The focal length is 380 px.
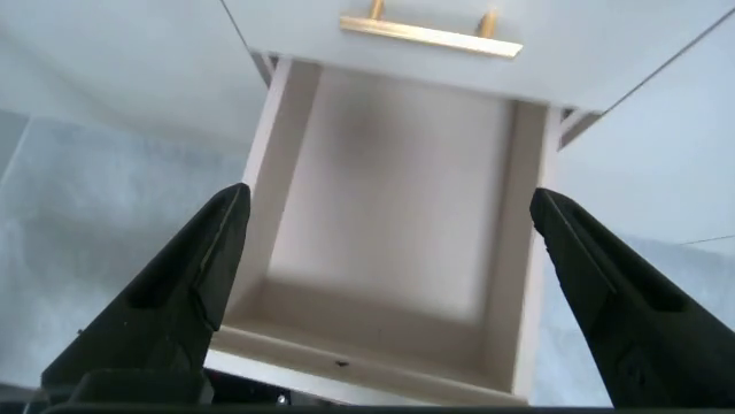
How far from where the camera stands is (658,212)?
703mm

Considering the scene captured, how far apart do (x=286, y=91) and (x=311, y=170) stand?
0.471ft

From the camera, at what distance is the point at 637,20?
0.28 m

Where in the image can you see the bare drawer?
(368, 345)

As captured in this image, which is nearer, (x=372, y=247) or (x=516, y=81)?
(x=516, y=81)

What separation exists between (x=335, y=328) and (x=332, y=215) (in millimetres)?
163

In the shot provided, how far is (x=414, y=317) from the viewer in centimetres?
53.7

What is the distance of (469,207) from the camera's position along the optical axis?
0.56 metres

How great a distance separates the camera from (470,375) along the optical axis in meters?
0.46

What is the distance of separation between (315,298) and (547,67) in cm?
40.9

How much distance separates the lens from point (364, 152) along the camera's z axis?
22.81 inches

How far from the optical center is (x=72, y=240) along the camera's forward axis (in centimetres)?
96.4

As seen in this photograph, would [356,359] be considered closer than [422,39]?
No

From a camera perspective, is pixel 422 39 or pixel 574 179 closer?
pixel 422 39

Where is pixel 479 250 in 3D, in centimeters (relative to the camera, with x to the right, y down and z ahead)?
(16.4, 6.5, 54.8)

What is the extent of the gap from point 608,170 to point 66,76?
0.84m

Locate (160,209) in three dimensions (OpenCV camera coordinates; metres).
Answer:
(-0.524, 0.011, 0.954)

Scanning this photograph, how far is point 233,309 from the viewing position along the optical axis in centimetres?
45.5
